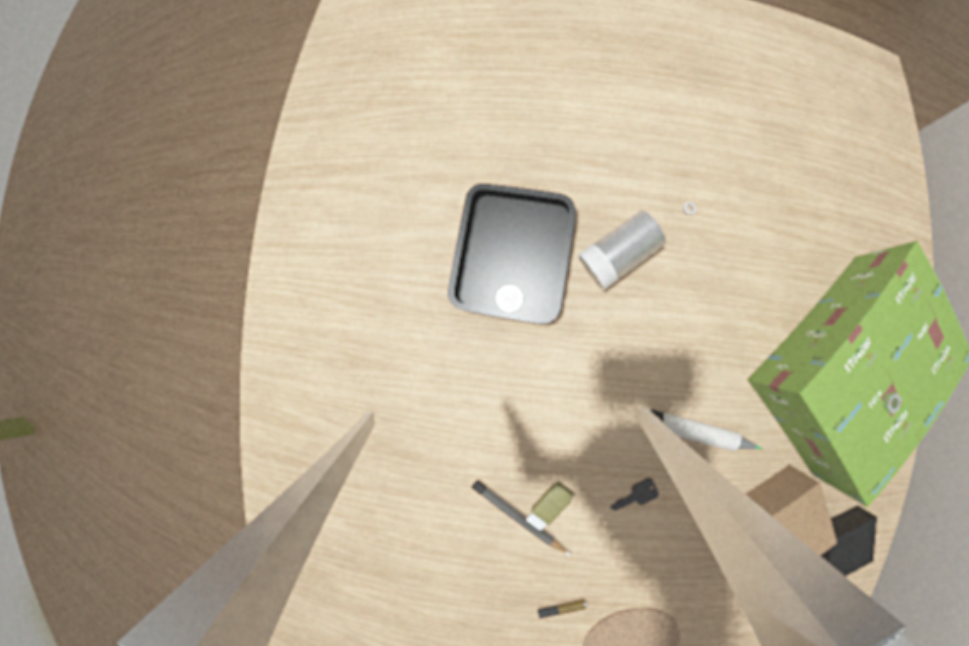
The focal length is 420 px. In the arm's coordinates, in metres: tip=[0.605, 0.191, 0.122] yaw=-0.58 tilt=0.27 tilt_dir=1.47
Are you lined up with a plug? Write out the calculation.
Plug: pixel (549, 506)
Spot straight below the gripper: (537, 365)
Error right in the image ≈ 0.010 m
Error up in the image ≈ -0.113 m
Image right, in the arm's axes = (cos(yaw), sin(yaw)) = (cos(-0.58), sin(-0.58)) = (0.836, -0.548)
Image up, in the arm's axes = (-sin(yaw), cos(yaw)) = (0.548, 0.836)
Move = error right × image right + error up × image up = 0.010 × (0.836, -0.548) + (-0.113) × (0.548, 0.836) = (-0.054, -0.100) m
Goal = tip + move = (0.605, 0.191) + (-0.054, -0.100) = (0.551, 0.091) m
Distance to move = √((-0.054)² + (-0.100)²) = 0.114 m
Lined up (within 0.02 m)? 0.114 ≥ 0.02, so no
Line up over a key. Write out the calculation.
Key: pixel (637, 494)
Spot straight below the gripper: (537, 365)
Error right in the image ≈ 0.083 m
Error up in the image ≈ -0.108 m
Image right, in the arm's axes = (cos(yaw), sin(yaw)) = (cos(-0.58), sin(-0.58)) = (0.836, -0.548)
Image up, in the arm's axes = (-sin(yaw), cos(yaw)) = (0.548, 0.836)
Move = error right × image right + error up × image up = 0.083 × (0.836, -0.548) + (-0.108) × (0.548, 0.836) = (0.010, -0.136) m
Goal = tip + move = (0.605, 0.191) + (0.010, -0.136) = (0.615, 0.055) m
Distance to move = √(0.010² + (-0.136)²) = 0.136 m
Lined up before the move (within 0.02 m)? 0.136 ≥ 0.02, so no
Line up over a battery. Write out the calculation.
Battery: pixel (622, 248)
Spot straight below the gripper: (537, 365)
Error right in the image ≈ 0.064 m
Error up in the image ≈ 0.086 m
Image right, in the arm's axes = (cos(yaw), sin(yaw)) = (cos(-0.58), sin(-0.58)) = (0.836, -0.548)
Image up, in the arm's axes = (-sin(yaw), cos(yaw)) = (0.548, 0.836)
Move = error right × image right + error up × image up = 0.064 × (0.836, -0.548) + 0.086 × (0.548, 0.836) = (0.101, 0.037) m
Goal = tip + move = (0.605, 0.191) + (0.101, 0.037) = (0.706, 0.228) m
Distance to move = √(0.101² + 0.037²) = 0.108 m
Lined up before the move (within 0.02 m)? 0.108 ≥ 0.02, so no
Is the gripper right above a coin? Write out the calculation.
Coin: pixel (509, 299)
Spot straight below the gripper: (537, 365)
Error right in the image ≈ -0.021 m
Error up in the image ≈ 0.053 m
Image right, in the arm's axes = (cos(yaw), sin(yaw)) = (cos(-0.58), sin(-0.58)) = (0.836, -0.548)
Image up, in the arm's axes = (-sin(yaw), cos(yaw)) = (0.548, 0.836)
Move = error right × image right + error up × image up = -0.021 × (0.836, -0.548) + 0.053 × (0.548, 0.836) = (0.011, 0.056) m
Goal = tip + move = (0.605, 0.191) + (0.011, 0.056) = (0.616, 0.247) m
Distance to move = √(0.011² + 0.056²) = 0.057 m
Lined up (within 0.02 m)? 0.057 ≥ 0.02, so no
